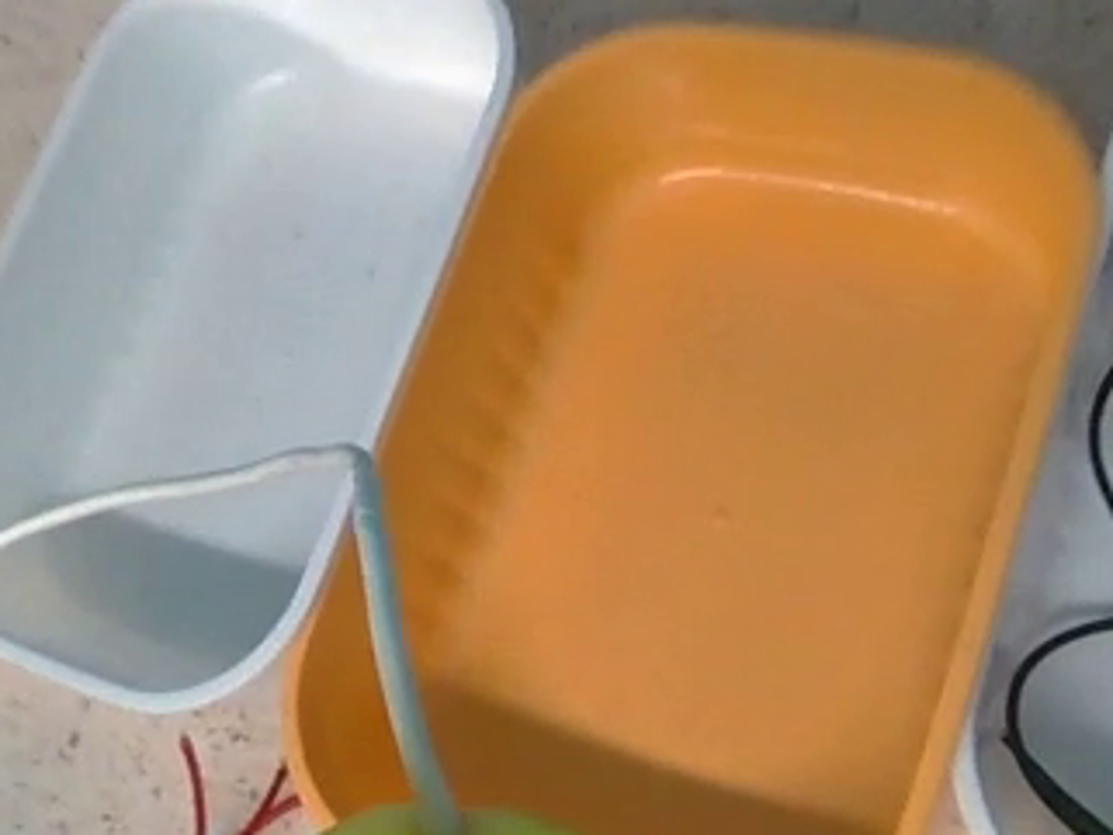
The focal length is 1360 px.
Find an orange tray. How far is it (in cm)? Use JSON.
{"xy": [719, 420], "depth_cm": 40.1}
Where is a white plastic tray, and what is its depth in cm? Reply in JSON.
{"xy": [216, 265], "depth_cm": 49.5}
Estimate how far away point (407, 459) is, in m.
0.38
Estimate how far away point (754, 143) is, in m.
0.41
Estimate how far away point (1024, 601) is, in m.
0.35
